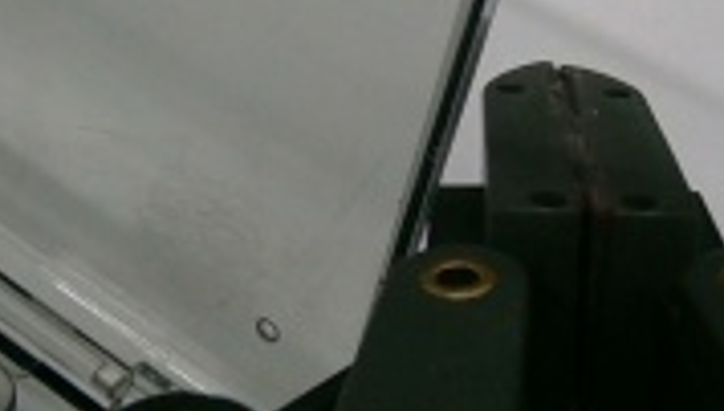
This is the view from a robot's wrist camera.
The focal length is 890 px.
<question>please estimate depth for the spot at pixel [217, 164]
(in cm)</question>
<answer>18.8 centimetres</answer>
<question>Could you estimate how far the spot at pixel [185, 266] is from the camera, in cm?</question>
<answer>17.8 centimetres</answer>
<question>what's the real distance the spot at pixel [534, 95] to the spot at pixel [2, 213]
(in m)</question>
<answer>0.127 metres</answer>
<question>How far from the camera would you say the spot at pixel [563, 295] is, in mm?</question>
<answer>79 millimetres</answer>
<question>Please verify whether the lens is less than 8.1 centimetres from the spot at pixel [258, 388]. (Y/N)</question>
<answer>N</answer>
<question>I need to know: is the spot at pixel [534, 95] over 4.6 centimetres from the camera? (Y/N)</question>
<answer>Y</answer>
